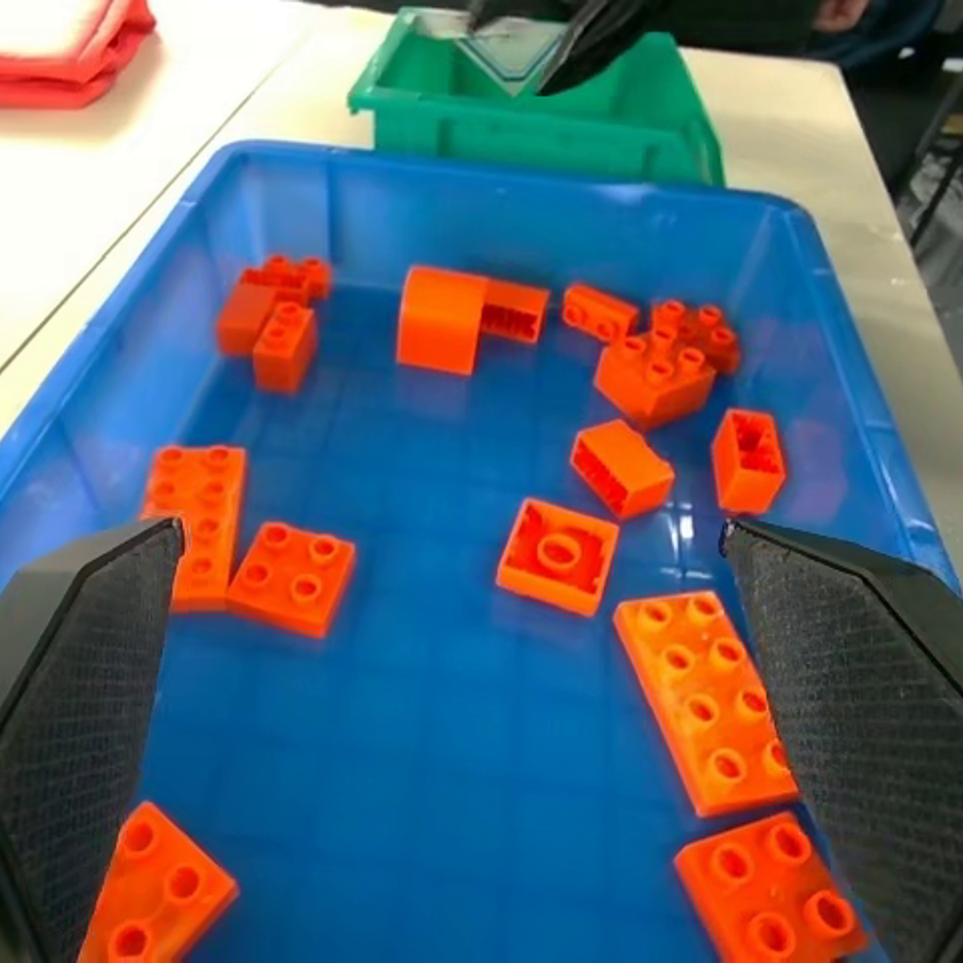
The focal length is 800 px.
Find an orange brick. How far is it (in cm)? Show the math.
Position in the image: (699, 681)
Opposite edges: (662, 596), (754, 805)
Size in pixels = √((754 − 662)² + (805 − 596)²) = 228 px
True size ≈ 5.9 cm
Distance = focal length × true size / size in pixels = 800 × 5.9 / 228 = 20.7 cm
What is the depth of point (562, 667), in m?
0.220
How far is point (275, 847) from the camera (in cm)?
18.6
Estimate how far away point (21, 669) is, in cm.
6.3
